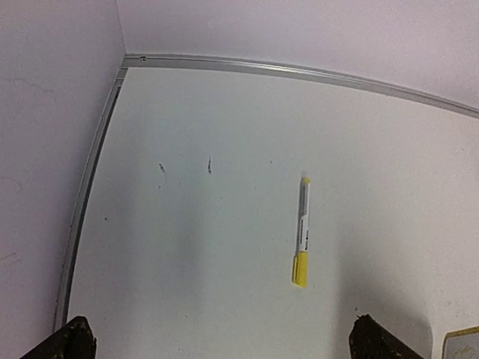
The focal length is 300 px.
How far forward, along the gripper's axis, is the yellow cap located at (301, 259) from the tips of the jaws?
(A) 0.21 meters (B) 0.09 meters
(A)
I need to line up with the yellow cap located at (301, 259). How far sideways?
(A) 0.09 meters left (B) 0.09 meters right
(B)
